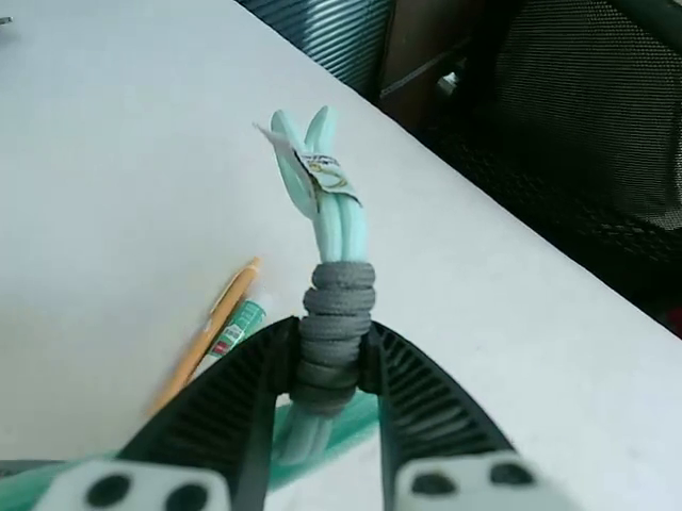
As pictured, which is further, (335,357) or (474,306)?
(474,306)

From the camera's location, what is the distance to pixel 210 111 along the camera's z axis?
46.4cm

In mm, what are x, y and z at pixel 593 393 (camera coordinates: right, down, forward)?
(198, 112, 394)

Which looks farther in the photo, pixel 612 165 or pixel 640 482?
pixel 612 165

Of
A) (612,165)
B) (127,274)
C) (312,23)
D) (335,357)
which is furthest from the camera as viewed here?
(312,23)

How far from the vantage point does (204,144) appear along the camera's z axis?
44.2 cm

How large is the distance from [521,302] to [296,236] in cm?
20.6

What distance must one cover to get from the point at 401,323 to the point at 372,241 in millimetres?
80

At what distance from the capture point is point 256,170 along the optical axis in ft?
1.440

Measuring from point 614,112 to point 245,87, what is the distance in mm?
405

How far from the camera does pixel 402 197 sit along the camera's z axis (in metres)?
0.459

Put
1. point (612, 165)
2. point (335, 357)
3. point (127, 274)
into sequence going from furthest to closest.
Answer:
point (612, 165) > point (127, 274) > point (335, 357)

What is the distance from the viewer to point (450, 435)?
90 mm

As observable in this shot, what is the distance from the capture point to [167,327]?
0.350 meters

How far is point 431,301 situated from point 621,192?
0.364 meters

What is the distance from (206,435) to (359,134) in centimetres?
43.1

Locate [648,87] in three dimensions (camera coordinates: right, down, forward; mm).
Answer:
(308, -174, 498)

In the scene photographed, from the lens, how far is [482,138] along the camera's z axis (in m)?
0.710

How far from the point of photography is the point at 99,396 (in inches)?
12.47

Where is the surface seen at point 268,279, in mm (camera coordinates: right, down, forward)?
(-67, 19, 386)

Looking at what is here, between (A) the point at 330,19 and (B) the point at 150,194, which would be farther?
(A) the point at 330,19

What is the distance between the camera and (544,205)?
669 mm

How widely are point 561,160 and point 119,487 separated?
657mm
